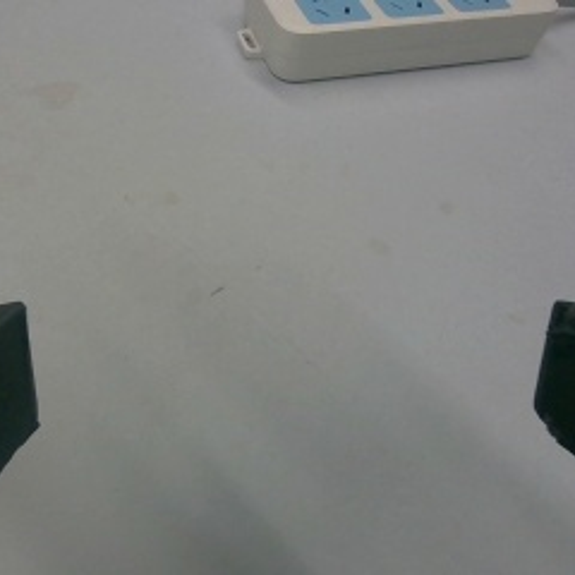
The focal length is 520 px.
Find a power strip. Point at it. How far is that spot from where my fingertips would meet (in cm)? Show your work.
Where the fingertips would meet: at (279, 317), depth ≈ 11.2 cm
Power strip: at (319, 39), depth ≈ 25.3 cm
Ahead = object depth - fingertip depth = 25.3 - 11.2 = 14.1 cm
Right of the fingertips ≈ 3.1 cm
Down from the fingertips ≈ -12.7 cm
Distance = √(ahead² + right² + down²) = √(14.1² + 3.1² + (-12.7)²) = 19.2 cm
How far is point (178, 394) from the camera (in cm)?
17.2
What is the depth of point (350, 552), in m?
0.149
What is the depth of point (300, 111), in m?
0.261
